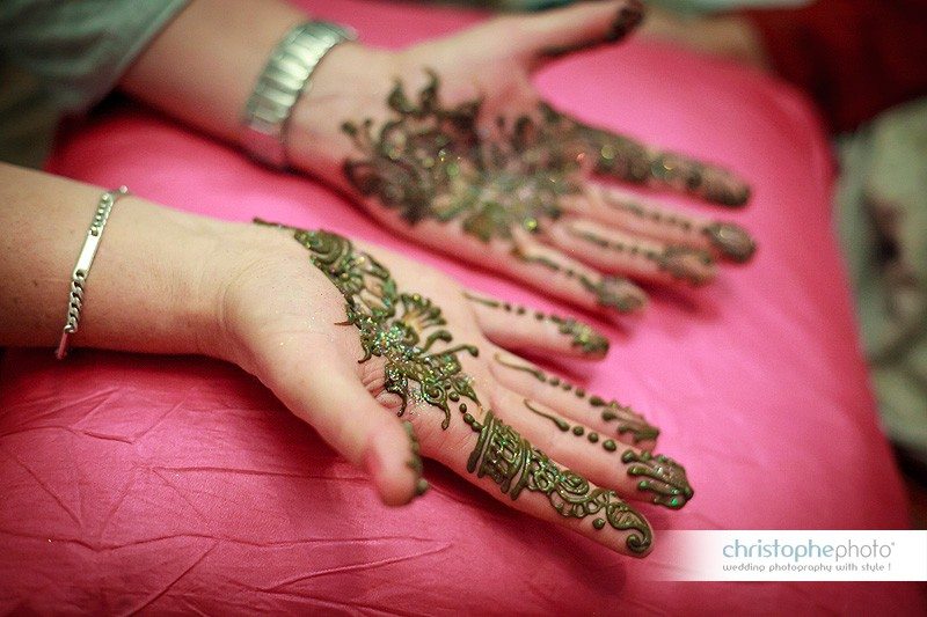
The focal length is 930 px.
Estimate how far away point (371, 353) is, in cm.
29.8
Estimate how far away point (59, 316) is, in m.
0.309
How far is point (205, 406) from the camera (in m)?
0.308
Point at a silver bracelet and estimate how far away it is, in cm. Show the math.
Pixel: (85, 265)
Edges: (59, 358), (110, 191)
Apparent size = sqrt((110 - 59)^2 + (358 - 191)^2) = 175 px
Real size ≈ 5.8 cm
Distance = focal length * real size / apparent size = 930 * 5.8 / 175 = 30.8 cm
